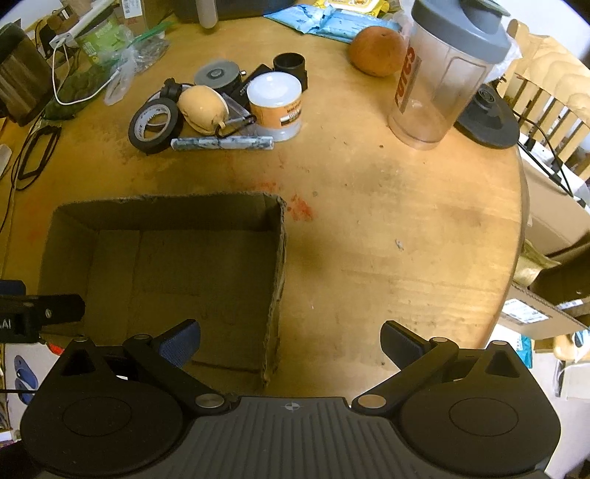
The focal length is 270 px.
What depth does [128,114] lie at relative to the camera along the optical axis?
12.51 inches

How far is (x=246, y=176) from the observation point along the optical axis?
27.9cm

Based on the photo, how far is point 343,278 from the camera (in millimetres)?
249

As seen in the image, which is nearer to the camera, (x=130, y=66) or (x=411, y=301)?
(x=411, y=301)

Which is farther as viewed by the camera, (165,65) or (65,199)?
(165,65)

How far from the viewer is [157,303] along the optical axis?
0.793 ft

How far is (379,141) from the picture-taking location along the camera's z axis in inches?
11.32

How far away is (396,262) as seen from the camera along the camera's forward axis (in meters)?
0.252

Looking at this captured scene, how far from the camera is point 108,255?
25.5 centimetres

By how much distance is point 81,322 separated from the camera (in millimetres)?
231

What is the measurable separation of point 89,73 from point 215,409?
559mm

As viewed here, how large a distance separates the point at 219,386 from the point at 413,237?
0.767 ft

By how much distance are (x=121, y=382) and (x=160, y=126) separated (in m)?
0.335

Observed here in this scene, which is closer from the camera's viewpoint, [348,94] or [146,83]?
[348,94]

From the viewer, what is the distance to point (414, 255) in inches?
9.96

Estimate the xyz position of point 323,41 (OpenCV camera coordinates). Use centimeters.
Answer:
(5.0, -34.6, 34.5)

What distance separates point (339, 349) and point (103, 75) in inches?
21.81

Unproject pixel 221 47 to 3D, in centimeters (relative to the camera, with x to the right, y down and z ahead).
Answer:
(-11.7, -34.4, 35.0)

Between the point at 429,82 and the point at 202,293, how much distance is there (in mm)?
288

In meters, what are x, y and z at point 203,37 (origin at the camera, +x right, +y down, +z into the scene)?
(-0.161, -0.398, 0.365)

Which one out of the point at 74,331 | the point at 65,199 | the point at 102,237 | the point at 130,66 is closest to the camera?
the point at 74,331

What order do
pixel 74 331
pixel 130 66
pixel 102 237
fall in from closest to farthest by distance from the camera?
pixel 74 331, pixel 102 237, pixel 130 66

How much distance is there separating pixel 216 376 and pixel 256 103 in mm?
257
